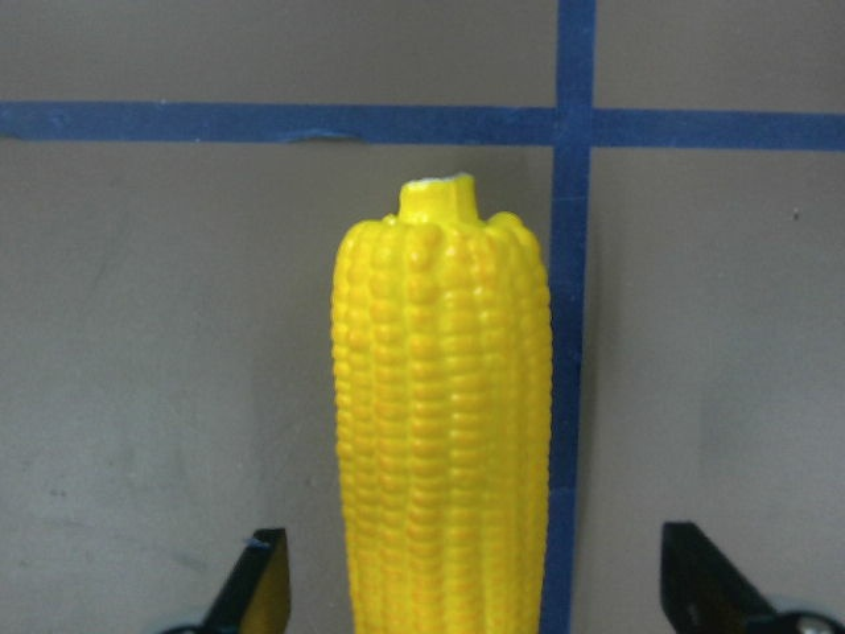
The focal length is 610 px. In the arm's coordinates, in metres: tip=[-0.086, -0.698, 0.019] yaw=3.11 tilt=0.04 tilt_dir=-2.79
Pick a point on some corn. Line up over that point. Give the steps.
Corn: at (441, 333)
Spot straight below the gripper: (470, 539)
Gap right in the picture ≈ -0.009 m
Gap up in the picture ≈ 0.058 m
Picture right, in the arm's axes = (cos(yaw), sin(yaw)) = (cos(3.11), sin(3.11)) = (-1.000, 0.032)
Picture up, in the arm's axes = (-sin(yaw), cos(yaw)) = (-0.032, -1.000)
Move = gap right × picture right + gap up × picture up = -0.009 × (-1.000, 0.032) + 0.058 × (-0.032, -1.000) = (0.007, -0.058) m
Goal = tip + move = (-0.086, -0.698) + (0.007, -0.058) = (-0.079, -0.756) m
Length of the move = √(0.007² + (-0.058)²) = 0.058 m
Lined up before the move (within 0.02 m)? 0.058 ≥ 0.02, so no
